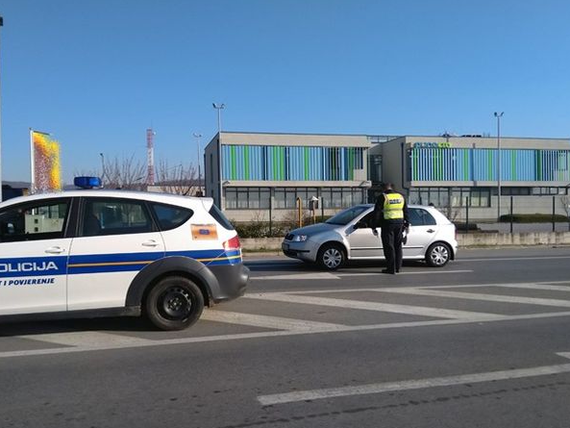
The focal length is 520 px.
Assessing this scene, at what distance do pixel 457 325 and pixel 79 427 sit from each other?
487 centimetres

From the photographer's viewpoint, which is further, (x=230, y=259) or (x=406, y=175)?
(x=406, y=175)

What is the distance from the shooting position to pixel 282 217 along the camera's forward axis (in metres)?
21.4

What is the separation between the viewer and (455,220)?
27.7 meters

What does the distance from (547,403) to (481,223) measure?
3103cm

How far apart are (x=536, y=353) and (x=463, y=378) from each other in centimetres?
132

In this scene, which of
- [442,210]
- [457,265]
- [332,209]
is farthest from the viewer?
[332,209]

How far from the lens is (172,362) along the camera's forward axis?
209 inches

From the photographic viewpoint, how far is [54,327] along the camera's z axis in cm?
669

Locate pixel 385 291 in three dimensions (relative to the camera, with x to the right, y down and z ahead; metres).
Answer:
(1.78, 1.38, 9.23)

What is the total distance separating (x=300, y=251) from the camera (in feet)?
39.6

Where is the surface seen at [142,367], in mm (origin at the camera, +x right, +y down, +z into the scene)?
(-1410, 1524, 5113)

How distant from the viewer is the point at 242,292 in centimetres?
693

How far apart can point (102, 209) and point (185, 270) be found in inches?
49.3

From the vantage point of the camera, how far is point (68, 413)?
13.2 feet

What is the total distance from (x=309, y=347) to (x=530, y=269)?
343 inches

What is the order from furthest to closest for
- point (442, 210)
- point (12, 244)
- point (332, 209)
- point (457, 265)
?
1. point (332, 209)
2. point (442, 210)
3. point (457, 265)
4. point (12, 244)

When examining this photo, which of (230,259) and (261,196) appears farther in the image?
(261,196)

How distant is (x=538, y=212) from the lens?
5365 cm

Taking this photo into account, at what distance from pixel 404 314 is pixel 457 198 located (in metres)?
41.5

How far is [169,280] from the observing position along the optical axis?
6.37 m

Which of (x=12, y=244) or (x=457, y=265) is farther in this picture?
(x=457, y=265)

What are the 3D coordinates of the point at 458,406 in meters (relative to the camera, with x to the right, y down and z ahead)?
(1.39, 1.55, 4.21)
